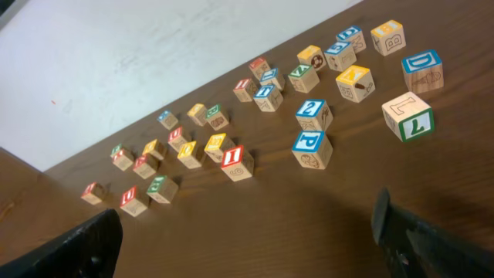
Operator: Using the wrist camera's axes, express the position of the yellow block at [391, 25] relative to the cube at [353, 80] as left/right, up/down and forward/back distances. Use centimetres.
Robot: right 7; up 8; forward 3
Operator: Is the 2 centimetres opening of the gripper wide enough for the cube at [353, 80]?
Robot: Nope.
